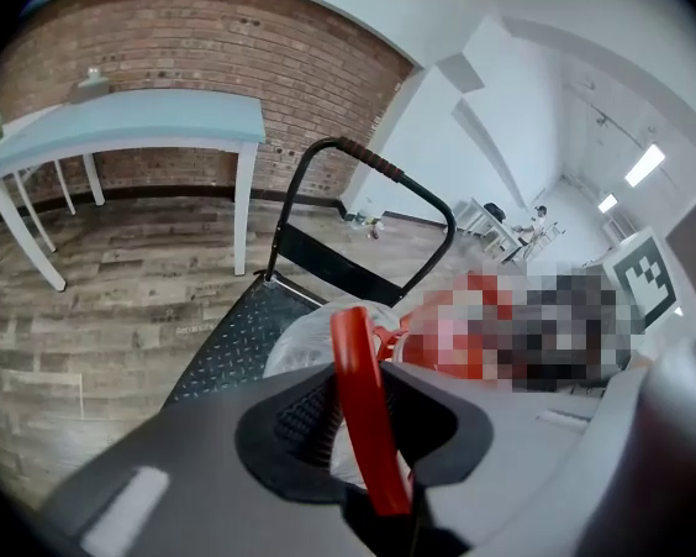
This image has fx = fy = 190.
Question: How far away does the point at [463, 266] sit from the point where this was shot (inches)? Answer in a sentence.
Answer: The camera sees the point at [463, 266] at a depth of 92.9 inches.

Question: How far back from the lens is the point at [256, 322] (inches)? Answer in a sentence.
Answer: The depth of the point at [256, 322] is 27.2 inches.

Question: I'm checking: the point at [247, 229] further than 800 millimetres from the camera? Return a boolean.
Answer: True

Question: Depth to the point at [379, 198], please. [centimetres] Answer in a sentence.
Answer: The point at [379, 198] appears at a camera distance of 162.0 centimetres.

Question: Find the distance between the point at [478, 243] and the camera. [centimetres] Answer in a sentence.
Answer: The range from the camera to the point at [478, 243] is 354.5 centimetres.

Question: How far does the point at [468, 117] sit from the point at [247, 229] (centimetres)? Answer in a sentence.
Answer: The straight-line distance between the point at [247, 229] and the point at [468, 117] is 226.6 centimetres.

